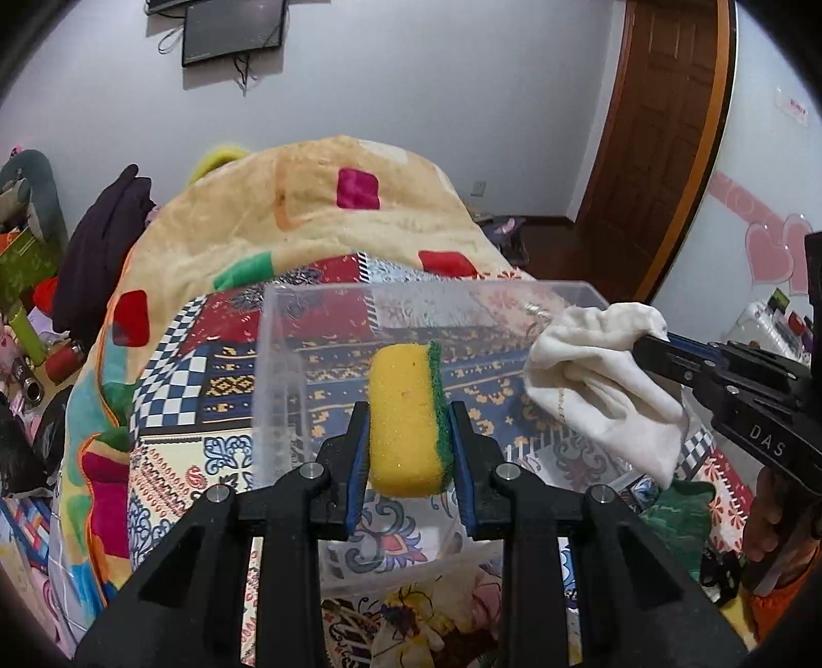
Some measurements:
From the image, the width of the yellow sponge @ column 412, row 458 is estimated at 3 cm.
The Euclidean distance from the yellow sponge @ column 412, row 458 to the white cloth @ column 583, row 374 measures 12 cm.
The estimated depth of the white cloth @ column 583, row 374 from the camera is 16 cm.
